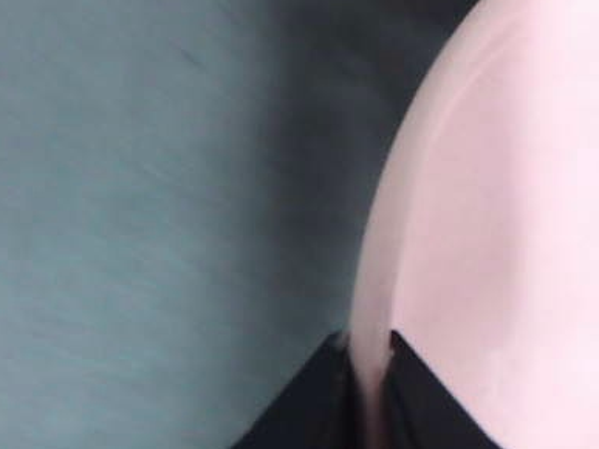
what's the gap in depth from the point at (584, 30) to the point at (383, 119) 156mm
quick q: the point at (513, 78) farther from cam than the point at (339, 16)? no
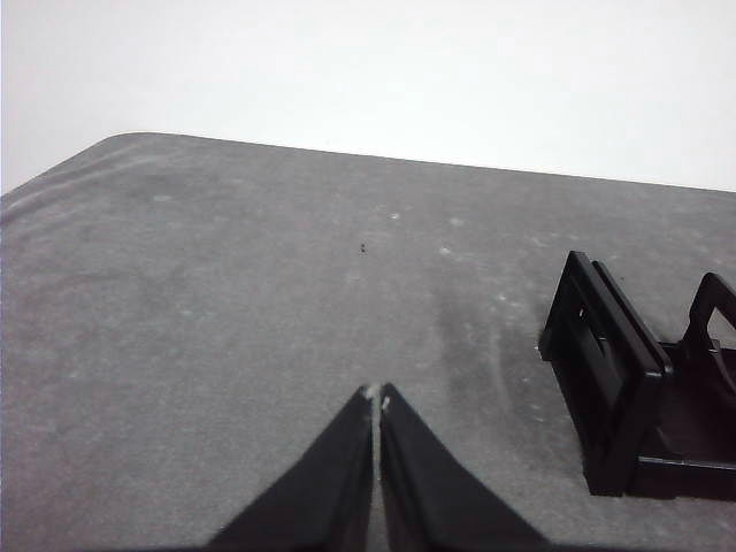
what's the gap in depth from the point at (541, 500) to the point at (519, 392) 68mm
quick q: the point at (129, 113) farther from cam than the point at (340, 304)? yes
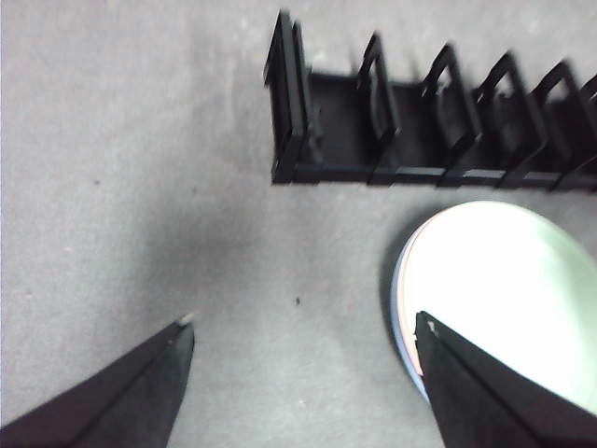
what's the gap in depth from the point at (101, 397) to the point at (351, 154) 312mm
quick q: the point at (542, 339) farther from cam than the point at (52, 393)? yes
